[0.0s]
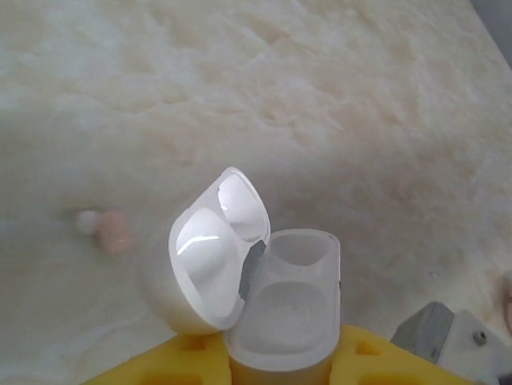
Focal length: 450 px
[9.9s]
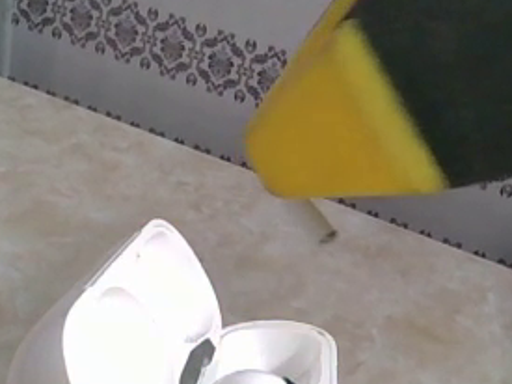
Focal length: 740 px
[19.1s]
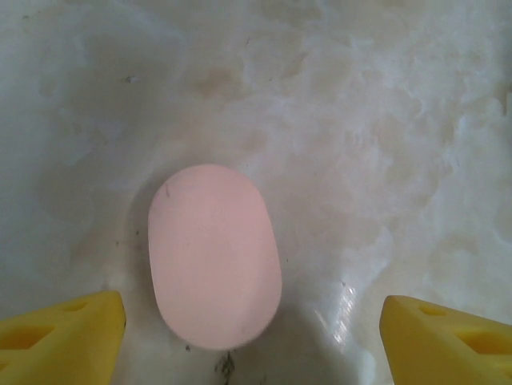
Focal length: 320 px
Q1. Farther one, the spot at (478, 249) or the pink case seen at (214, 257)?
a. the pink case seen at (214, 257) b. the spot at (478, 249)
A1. b.

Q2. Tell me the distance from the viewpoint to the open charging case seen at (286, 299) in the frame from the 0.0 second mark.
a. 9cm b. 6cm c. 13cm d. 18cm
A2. a.

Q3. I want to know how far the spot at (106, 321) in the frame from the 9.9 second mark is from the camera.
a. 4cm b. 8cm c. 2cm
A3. b.

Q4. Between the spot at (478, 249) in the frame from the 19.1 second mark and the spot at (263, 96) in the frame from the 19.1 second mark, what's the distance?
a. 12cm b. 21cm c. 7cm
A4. a.

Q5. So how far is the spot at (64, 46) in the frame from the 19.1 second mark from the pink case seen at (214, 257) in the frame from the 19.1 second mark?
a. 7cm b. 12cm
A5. b.

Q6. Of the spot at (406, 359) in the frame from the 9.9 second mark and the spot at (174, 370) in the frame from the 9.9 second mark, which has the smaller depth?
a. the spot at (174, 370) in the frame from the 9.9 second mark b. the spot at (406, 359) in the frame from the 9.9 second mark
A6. a.

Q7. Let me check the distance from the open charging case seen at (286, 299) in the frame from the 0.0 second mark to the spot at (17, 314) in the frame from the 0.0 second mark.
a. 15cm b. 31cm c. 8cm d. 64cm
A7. a.

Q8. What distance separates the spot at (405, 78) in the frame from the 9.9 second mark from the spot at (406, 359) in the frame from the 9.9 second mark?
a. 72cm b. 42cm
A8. b.

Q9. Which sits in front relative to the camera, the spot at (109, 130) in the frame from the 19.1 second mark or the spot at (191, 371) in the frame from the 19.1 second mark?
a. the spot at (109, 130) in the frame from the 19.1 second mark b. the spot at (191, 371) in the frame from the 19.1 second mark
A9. b.

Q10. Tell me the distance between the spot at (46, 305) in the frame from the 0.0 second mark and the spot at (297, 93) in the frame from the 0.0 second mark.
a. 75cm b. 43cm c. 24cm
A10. c.

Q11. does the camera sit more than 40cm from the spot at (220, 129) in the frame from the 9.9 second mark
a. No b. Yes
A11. b.

